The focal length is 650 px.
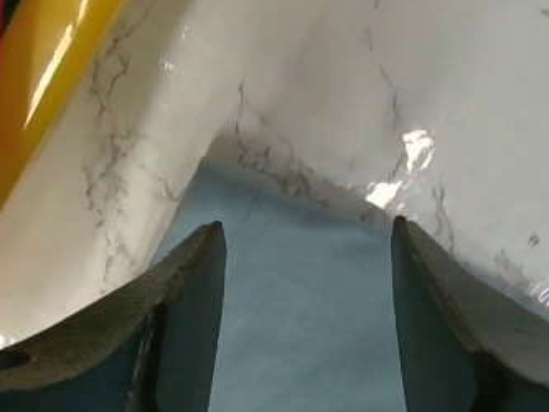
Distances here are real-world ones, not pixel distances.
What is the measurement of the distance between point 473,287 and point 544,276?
0.093 m

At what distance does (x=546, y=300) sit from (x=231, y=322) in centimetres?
9.2

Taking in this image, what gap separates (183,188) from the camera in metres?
0.174

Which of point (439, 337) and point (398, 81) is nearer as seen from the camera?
point (439, 337)

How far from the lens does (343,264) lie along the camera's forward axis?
0.183 metres

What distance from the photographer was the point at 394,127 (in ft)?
0.540

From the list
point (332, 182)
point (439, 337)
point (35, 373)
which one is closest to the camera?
point (35, 373)

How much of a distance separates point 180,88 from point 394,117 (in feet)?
0.180

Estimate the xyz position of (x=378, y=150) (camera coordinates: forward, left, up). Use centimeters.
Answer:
(16.8, -2.7, 1.5)

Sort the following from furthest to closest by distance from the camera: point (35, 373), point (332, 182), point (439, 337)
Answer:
point (332, 182) > point (439, 337) > point (35, 373)

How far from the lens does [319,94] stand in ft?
0.530

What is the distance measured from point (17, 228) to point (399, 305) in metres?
0.106

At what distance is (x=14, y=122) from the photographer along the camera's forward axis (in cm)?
10.0

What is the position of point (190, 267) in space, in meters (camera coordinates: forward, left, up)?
(0.115, 0.015, -0.011)

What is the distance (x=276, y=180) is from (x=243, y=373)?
0.065 meters

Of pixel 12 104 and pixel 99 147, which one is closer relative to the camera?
pixel 12 104

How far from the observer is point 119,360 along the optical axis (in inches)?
3.02

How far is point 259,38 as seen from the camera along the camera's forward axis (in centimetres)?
15.6

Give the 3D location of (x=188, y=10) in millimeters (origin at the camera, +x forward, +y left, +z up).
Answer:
(153, 20, 47)

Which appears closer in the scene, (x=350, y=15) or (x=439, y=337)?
(x=439, y=337)

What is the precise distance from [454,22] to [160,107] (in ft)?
0.250

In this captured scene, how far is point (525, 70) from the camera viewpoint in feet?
0.514

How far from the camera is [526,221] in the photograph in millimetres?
176
